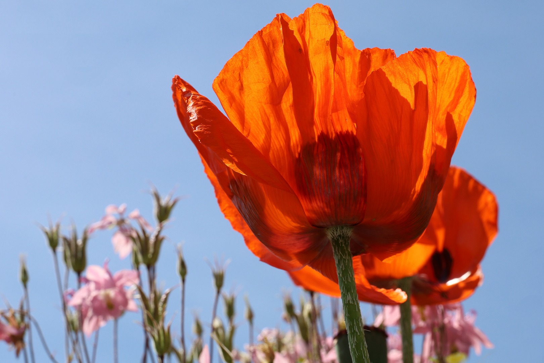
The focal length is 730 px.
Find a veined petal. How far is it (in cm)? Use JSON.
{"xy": [305, 108], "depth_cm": 26.0}
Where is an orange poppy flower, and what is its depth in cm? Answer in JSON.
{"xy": [326, 139], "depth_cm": 26.4}
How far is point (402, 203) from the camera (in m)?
0.259
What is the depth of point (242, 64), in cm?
25.9
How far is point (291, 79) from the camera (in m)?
0.257
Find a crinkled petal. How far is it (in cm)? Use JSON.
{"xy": [409, 144], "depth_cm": 25.7}
